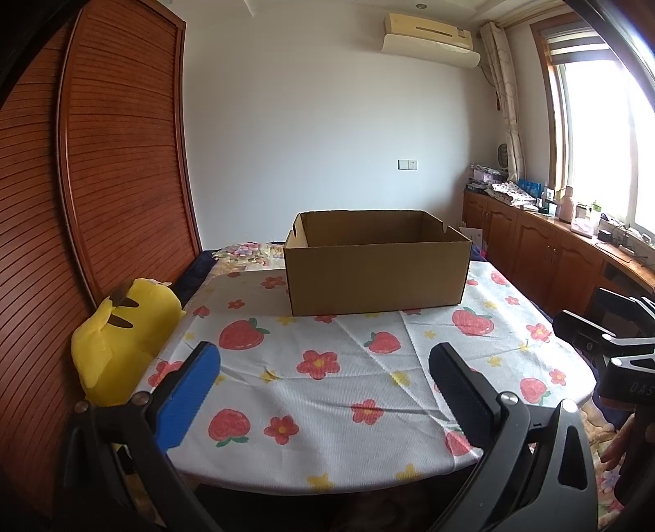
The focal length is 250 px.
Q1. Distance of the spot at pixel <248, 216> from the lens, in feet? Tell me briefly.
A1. Measured from the camera, the spot at pixel <248, 216> is 6.9 feet away.

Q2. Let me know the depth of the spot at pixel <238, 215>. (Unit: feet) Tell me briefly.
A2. The spot at pixel <238, 215> lies at roughly 6.8 feet from the camera.

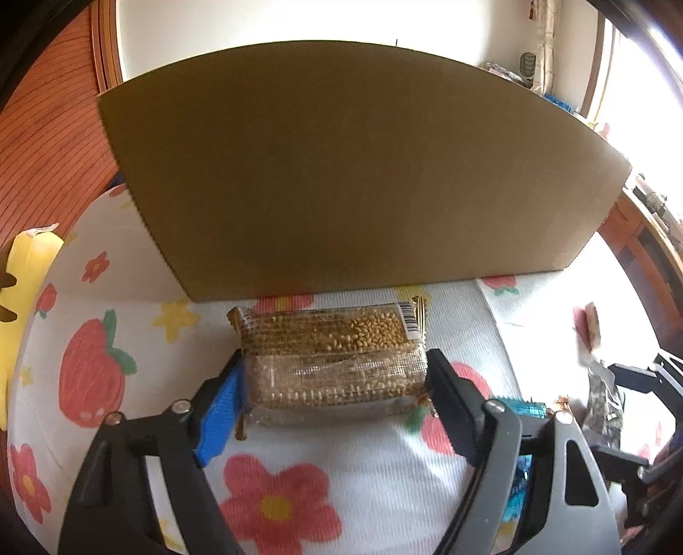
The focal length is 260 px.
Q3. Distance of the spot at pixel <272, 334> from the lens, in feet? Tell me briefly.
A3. Measured from the camera, the spot at pixel <272, 334> is 0.3 feet away.

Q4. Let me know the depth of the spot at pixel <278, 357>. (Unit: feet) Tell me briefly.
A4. The spot at pixel <278, 357> lies at roughly 0.3 feet from the camera.

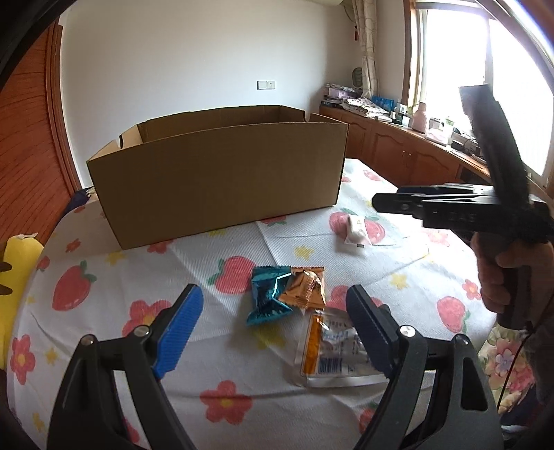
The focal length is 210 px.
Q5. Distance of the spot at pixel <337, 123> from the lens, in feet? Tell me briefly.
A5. Measured from the camera, the spot at pixel <337, 123> is 0.7 feet away.

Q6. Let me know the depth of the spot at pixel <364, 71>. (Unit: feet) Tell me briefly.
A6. The spot at pixel <364, 71> lies at roughly 4.6 feet from the camera.

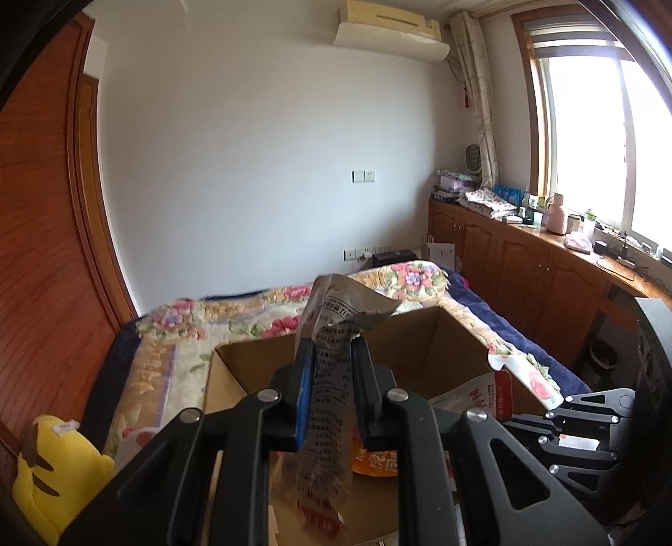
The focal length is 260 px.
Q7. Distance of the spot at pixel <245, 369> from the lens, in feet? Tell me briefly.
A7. Measured from the camera, the spot at pixel <245, 369> is 1.0 feet away.

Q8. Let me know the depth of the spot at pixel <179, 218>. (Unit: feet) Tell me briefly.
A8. The spot at pixel <179, 218> lies at roughly 5.0 feet from the camera.

